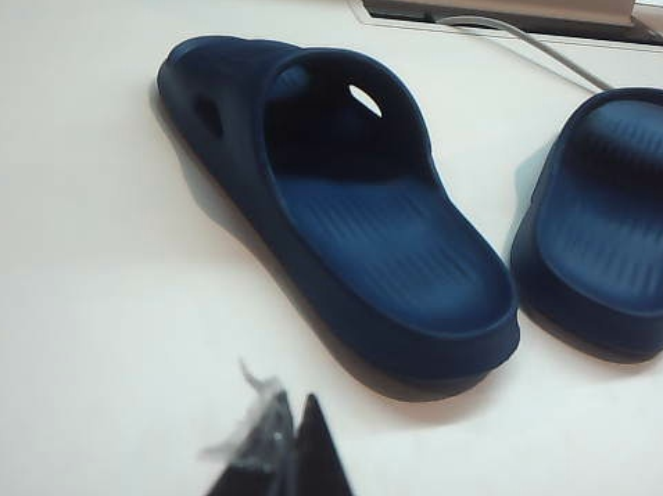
forward distance from fingertips along the gripper's pointing direction to the blue slipper at [332, 178] (millimeters) = 225
